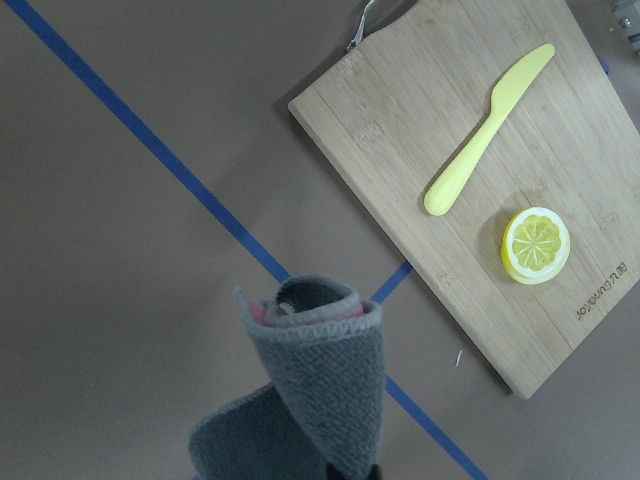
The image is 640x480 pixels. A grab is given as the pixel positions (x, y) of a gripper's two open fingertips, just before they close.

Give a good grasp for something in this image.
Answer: [[517, 293], [534, 195]]

